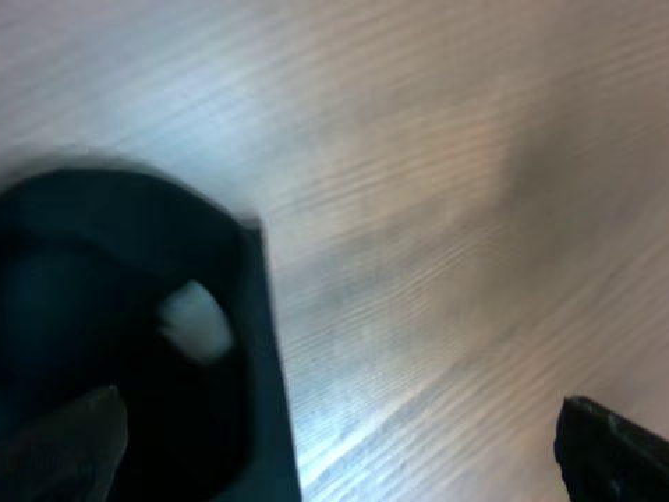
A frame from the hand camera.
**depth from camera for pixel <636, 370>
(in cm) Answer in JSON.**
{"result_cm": 35.3}

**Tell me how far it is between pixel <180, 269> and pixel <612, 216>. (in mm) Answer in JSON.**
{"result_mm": 307}

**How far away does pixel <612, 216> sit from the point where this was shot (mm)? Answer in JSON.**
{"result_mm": 334}

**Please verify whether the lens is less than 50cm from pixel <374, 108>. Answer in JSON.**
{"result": true}

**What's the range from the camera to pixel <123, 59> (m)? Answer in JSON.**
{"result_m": 0.232}

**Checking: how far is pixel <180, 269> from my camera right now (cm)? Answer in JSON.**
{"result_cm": 23.1}

